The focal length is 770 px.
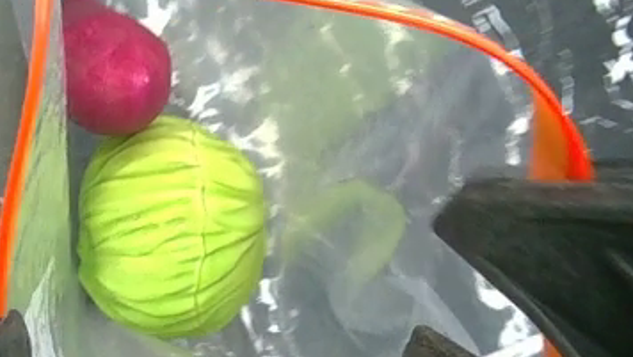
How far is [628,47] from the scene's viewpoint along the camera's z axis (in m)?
0.513

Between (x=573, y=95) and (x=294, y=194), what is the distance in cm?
19.3

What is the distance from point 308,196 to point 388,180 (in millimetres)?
49

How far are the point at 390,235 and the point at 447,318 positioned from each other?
0.207ft

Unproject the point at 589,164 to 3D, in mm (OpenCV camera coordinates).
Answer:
(54, -2, 162)

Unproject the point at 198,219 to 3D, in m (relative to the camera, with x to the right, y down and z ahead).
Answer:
(-0.047, 0.016, 0.298)

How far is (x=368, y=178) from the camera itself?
437mm

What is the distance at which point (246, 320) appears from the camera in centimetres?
40.6

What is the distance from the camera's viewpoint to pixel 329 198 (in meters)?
0.428

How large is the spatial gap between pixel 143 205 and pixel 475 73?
0.792 ft

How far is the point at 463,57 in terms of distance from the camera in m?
0.463

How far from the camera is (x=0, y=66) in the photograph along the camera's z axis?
0.362 meters

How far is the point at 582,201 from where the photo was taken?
0.500 feet

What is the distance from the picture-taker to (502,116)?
473 mm

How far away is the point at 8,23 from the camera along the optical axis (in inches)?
14.31

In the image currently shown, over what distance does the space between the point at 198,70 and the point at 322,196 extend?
9.6 centimetres

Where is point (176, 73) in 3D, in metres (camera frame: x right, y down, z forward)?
(-0.073, -0.054, 0.397)

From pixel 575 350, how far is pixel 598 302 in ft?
0.037
